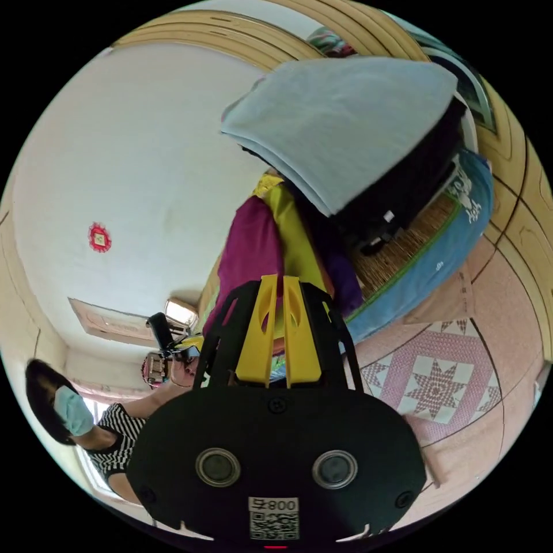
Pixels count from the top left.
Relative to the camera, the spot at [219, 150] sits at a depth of six hundred forty-eight millimetres.
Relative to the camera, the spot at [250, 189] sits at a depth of eight hundred seventy millimetres.
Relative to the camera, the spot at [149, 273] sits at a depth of one thousand eleven millimetres.
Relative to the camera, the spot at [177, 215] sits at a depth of eight hundred eighteen millimetres.
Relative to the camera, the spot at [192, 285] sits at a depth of one thousand two hundred fifty-three millimetres.
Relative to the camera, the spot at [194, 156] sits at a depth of six hundred twenty-six millimetres.
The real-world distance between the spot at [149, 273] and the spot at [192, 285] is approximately three hundred seventy millimetres.
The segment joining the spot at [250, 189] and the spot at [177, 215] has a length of four hundred seventy-two millimetres.
